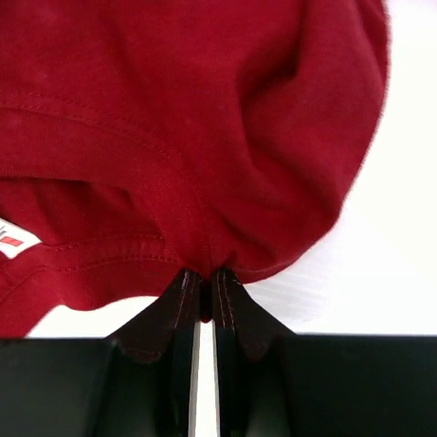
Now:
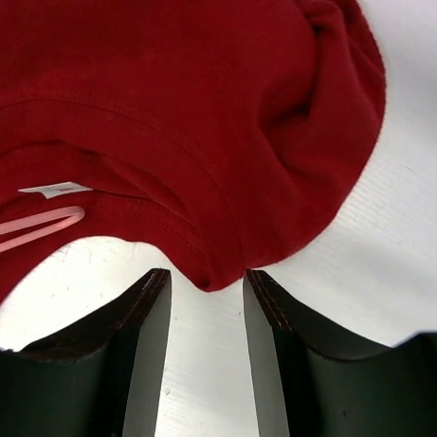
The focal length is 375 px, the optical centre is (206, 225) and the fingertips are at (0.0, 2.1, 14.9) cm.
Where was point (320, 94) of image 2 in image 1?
[310, 43]
